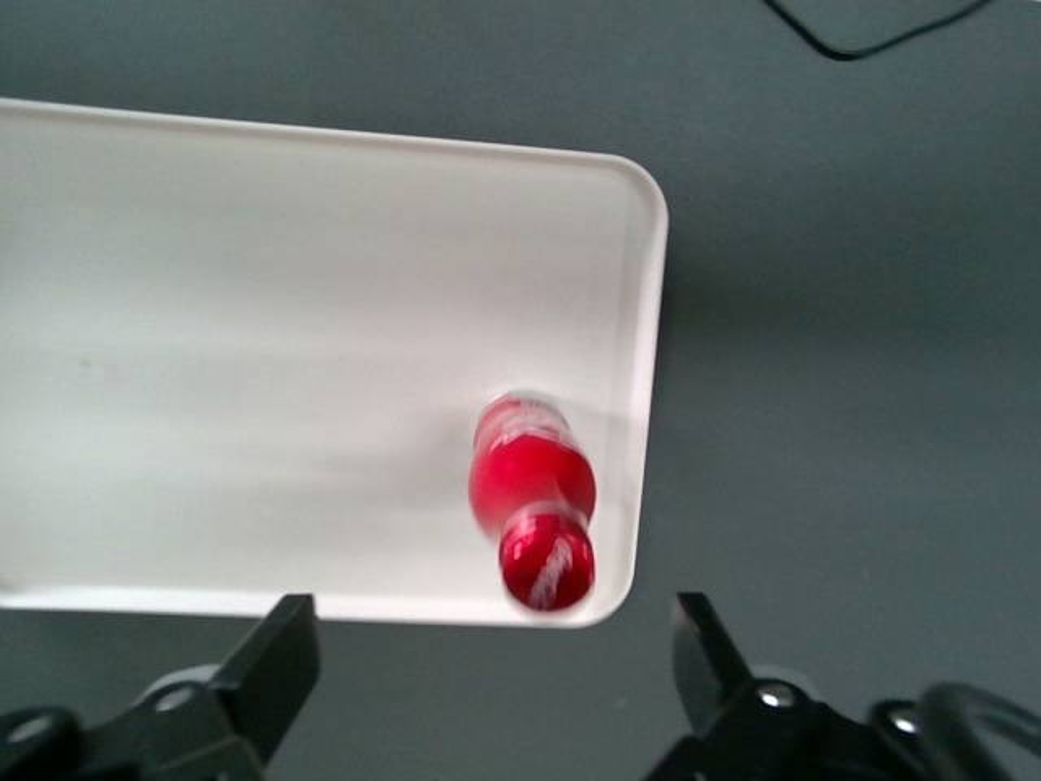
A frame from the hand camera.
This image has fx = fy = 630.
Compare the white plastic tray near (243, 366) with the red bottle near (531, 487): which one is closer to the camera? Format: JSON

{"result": "red bottle"}

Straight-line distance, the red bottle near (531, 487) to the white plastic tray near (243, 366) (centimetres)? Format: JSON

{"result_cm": 18}

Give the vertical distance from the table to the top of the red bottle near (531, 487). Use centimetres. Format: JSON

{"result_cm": 15}

